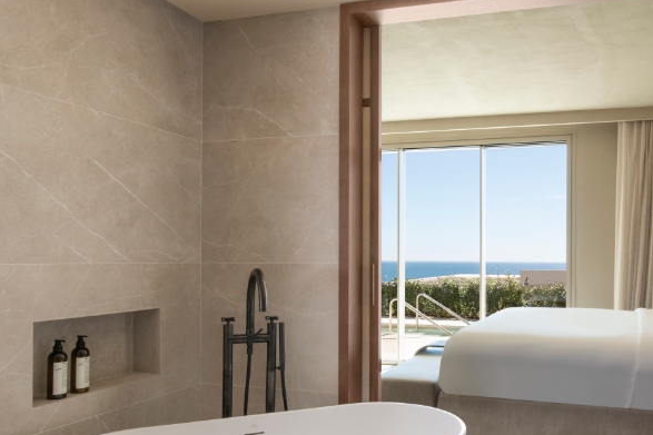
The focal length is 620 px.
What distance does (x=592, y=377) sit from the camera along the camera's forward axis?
9.84 ft

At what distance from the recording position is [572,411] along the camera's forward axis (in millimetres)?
3081

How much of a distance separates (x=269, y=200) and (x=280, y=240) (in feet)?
0.64

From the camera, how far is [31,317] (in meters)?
2.36

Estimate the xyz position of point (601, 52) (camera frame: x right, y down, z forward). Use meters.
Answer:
(1.88, -1.13, 4.02)

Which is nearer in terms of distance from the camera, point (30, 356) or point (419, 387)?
point (30, 356)

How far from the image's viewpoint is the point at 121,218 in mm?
2746

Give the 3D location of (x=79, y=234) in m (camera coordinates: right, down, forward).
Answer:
(-0.89, 0.07, 2.57)

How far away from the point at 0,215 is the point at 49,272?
0.85 feet

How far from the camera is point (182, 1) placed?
302 cm

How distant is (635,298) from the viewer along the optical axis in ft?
18.8

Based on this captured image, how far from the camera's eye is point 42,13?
248cm

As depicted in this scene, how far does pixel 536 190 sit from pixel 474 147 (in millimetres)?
1355

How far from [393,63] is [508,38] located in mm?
934

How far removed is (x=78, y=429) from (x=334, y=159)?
147cm

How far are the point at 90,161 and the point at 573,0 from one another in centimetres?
204

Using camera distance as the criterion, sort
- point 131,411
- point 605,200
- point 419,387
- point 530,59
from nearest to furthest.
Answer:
point 131,411
point 419,387
point 530,59
point 605,200

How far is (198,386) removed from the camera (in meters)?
3.09

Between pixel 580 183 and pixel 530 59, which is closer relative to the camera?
pixel 530 59

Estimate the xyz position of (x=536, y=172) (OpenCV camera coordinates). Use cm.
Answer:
(262, -56, 740)

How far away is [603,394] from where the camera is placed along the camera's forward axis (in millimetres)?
2964

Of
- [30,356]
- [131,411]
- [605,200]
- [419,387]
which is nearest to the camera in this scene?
[30,356]
